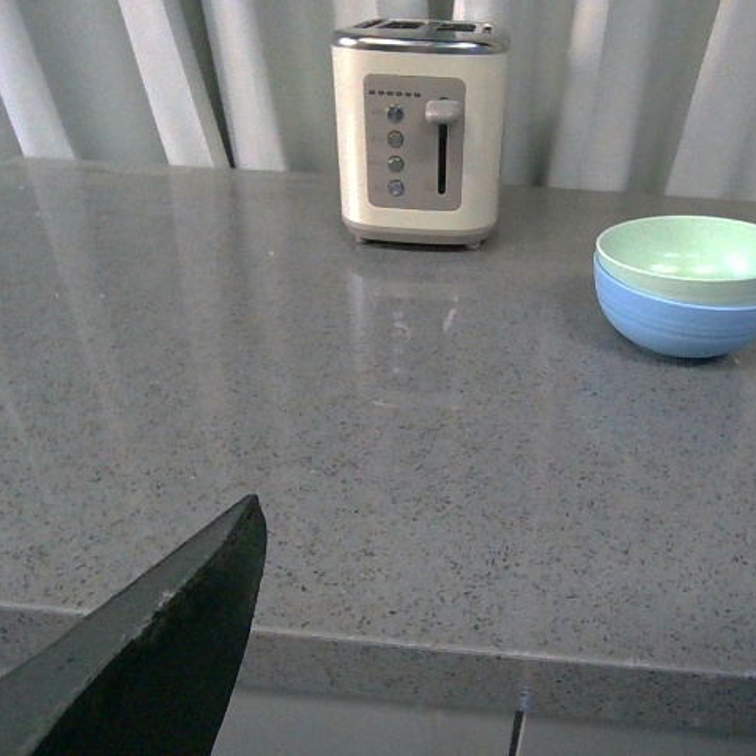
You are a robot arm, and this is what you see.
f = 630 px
Prompt: Is the bowl at (681, 259) found on the right side of the jaws from the camera's view? (Y/N)
Response: Y

Prompt: Depth estimate for the bowl at (681, 259), please. Roughly is fine.
Response: 48 centimetres

